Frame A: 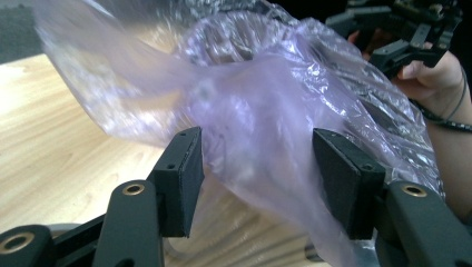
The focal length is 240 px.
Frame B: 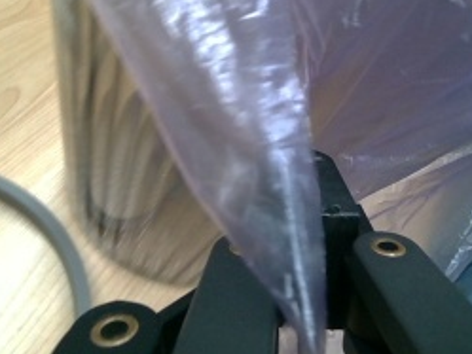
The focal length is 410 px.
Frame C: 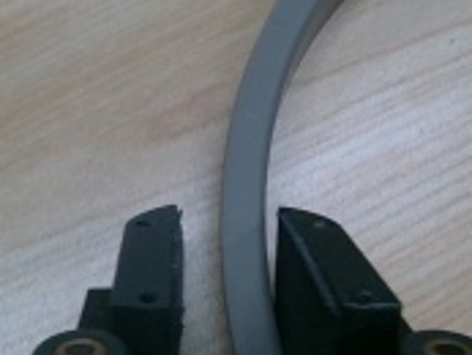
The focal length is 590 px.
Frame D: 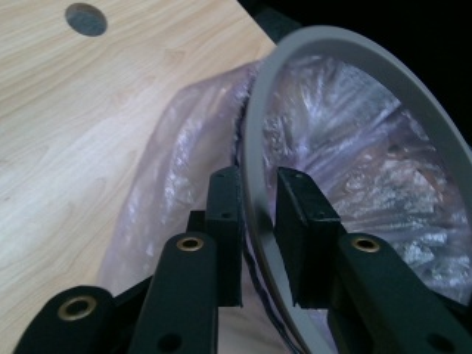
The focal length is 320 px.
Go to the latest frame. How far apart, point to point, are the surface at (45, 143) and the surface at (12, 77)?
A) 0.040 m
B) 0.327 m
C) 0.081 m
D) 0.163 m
C) 0.081 m
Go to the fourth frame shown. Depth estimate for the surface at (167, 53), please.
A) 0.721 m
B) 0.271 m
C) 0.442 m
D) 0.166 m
C) 0.442 m
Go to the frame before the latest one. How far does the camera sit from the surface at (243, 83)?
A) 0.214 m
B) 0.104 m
B) 0.104 m
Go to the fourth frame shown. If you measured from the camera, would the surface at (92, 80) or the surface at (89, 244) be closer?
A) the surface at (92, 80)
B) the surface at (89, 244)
B) the surface at (89, 244)
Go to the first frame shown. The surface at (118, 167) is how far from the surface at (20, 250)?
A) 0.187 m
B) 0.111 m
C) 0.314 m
C) 0.314 m
